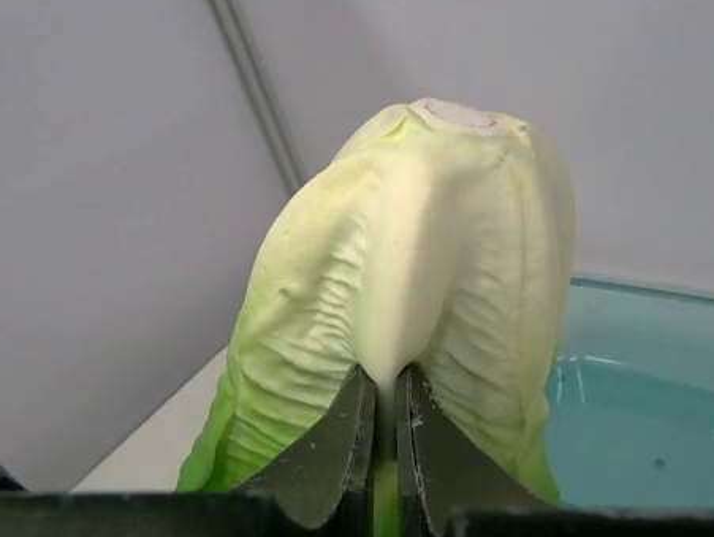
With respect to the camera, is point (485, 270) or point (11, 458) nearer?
point (485, 270)

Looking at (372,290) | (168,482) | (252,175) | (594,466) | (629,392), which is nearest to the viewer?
(372,290)

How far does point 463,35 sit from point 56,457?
69.0 centimetres

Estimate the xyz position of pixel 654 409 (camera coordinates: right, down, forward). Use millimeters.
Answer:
(274, 130, 546)

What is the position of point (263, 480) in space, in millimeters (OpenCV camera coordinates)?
(-12, 28, 81)

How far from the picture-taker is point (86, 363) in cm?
78.8

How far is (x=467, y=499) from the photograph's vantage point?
72mm

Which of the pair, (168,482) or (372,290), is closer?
(372,290)

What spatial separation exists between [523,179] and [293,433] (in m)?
0.079

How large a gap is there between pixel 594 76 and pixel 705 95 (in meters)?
0.105

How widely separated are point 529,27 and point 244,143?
17.84 inches

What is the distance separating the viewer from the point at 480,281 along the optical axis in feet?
0.439

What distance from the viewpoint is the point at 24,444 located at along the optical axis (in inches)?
29.38

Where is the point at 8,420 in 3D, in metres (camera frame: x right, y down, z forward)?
(-0.398, 0.175, 0.730)

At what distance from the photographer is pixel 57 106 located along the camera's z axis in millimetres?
726

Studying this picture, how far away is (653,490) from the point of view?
481 mm

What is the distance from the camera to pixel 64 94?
0.728 metres

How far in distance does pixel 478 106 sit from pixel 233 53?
14.47 inches

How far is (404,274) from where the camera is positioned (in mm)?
125

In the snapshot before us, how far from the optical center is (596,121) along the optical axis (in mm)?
634

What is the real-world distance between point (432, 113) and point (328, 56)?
2.316ft

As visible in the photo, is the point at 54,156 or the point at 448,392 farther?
the point at 54,156

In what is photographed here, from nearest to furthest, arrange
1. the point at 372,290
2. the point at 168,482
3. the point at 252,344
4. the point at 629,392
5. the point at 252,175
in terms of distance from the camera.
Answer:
1. the point at 372,290
2. the point at 252,344
3. the point at 629,392
4. the point at 168,482
5. the point at 252,175
